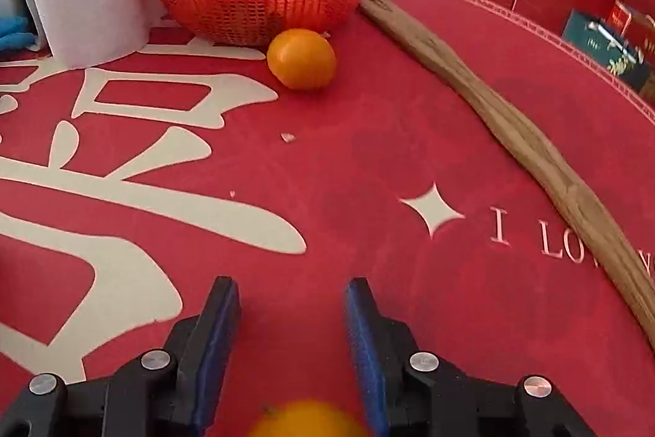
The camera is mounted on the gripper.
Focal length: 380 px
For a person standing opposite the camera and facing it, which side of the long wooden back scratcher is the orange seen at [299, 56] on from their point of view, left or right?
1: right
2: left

1

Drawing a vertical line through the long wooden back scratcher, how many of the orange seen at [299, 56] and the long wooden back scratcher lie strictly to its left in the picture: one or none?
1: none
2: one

2

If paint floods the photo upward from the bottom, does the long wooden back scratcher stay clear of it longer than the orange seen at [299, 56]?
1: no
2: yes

1

